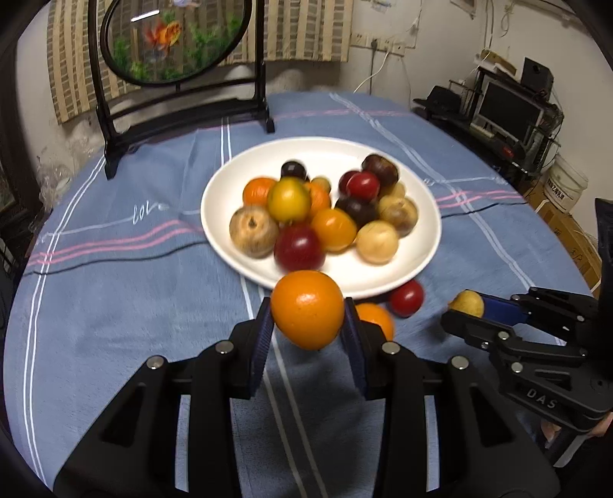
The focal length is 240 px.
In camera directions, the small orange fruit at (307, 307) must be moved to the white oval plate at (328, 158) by 3.2 cm to the right, 14.7 cm up and 22.2 cm forward.
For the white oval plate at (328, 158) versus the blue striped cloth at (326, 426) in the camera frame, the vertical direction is up.
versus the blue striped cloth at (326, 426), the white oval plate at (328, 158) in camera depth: farther
